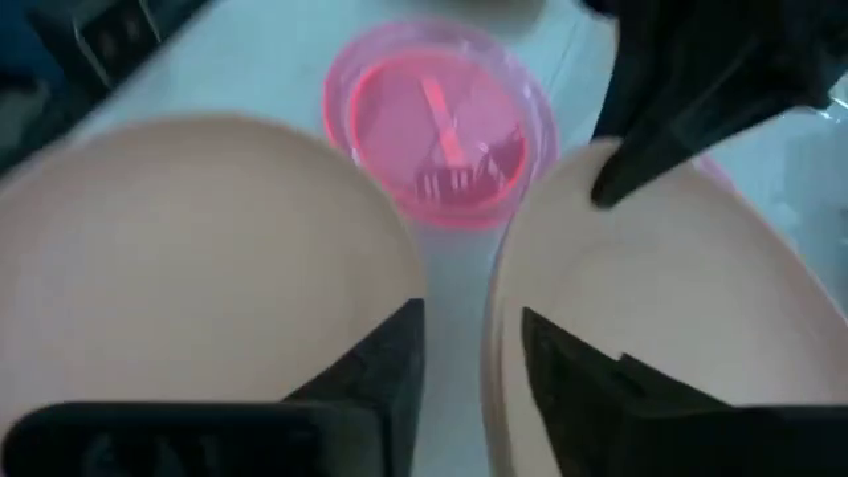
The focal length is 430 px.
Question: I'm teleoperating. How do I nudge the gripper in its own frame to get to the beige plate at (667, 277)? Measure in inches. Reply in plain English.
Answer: The gripper should go 3.5 inches right, 0.8 inches down and 2.6 inches forward.

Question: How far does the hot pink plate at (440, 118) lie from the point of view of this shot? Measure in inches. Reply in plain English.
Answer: The depth is 11.1 inches.

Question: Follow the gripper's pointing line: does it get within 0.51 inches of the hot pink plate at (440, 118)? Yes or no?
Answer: No

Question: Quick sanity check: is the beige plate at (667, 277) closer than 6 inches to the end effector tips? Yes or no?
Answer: Yes

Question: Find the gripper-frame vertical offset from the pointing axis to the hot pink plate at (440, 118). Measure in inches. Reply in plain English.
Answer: Go 1.3 inches up.

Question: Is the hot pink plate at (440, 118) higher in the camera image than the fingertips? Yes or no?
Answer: Yes.

